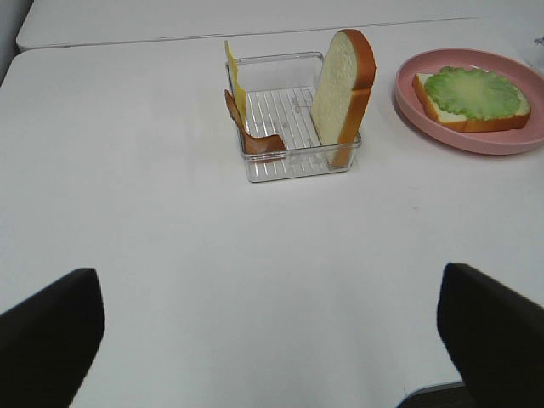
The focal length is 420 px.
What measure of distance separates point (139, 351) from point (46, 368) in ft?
0.935

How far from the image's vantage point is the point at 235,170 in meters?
0.493

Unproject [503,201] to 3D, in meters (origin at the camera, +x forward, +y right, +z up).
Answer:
(0.467, 0.257, -0.017)

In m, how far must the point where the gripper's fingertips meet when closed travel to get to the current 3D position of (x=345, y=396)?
0.256

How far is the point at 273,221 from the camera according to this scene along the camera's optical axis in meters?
0.444

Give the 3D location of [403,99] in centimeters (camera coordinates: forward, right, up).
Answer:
(55.2, 17.4, 11.3)

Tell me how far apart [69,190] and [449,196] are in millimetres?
422

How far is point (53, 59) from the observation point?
25.10 inches

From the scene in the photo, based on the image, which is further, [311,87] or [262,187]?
[311,87]

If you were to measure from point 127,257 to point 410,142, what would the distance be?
36.0 cm

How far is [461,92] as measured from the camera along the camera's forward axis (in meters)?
0.549

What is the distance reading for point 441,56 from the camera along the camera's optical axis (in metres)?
0.618

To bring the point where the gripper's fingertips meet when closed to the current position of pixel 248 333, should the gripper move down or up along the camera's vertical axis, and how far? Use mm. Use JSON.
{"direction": "down", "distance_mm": 96}

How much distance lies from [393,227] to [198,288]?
20.9cm

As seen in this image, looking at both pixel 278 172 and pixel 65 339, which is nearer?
pixel 65 339

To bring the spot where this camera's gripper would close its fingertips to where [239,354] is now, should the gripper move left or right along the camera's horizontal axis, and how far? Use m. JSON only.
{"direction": "left", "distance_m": 0.026}

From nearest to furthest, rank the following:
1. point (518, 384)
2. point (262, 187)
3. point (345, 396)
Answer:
point (518, 384), point (345, 396), point (262, 187)

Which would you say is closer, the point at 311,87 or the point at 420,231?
the point at 420,231

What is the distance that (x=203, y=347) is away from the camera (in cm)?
35.6

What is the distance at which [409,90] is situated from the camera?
0.584 m

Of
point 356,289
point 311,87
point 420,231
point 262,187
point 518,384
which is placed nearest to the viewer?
point 518,384

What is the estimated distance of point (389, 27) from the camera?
2.362ft

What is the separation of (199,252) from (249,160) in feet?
0.372

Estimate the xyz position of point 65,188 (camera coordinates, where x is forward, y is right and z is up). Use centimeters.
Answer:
(47.1, -22.8, -0.3)

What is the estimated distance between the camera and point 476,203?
46.5cm

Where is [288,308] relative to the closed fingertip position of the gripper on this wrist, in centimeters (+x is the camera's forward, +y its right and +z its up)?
(25.8, 1.6, -8.0)

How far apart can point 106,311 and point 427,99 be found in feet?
1.467
